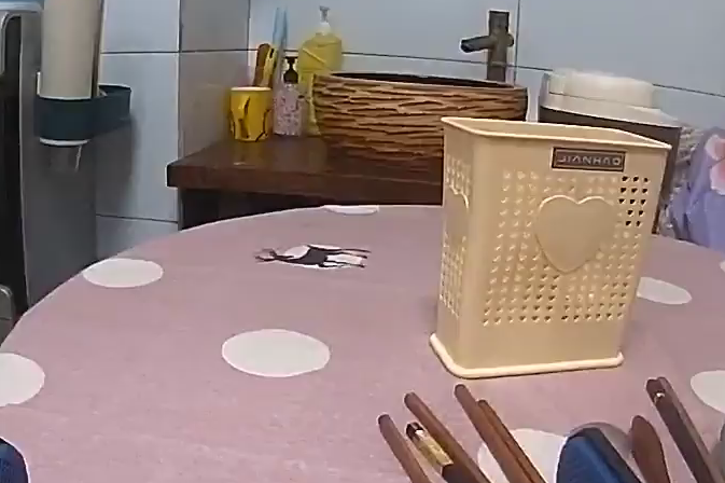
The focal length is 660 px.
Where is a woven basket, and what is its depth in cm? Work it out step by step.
Location: (382, 118)
Opposite edges: (418, 159), (421, 76)
Size in the image = √((421 − 418)² + (159 − 76)²) = 83 px
True size ≈ 13.1 cm
Depth = focal length × true size / size in the image = 660 × 13.1 / 83 = 104.2 cm
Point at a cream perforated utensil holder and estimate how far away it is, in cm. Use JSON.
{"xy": [549, 210], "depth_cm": 37.0}
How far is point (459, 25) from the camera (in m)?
1.328
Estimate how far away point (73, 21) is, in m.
0.865
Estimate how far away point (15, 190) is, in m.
0.916
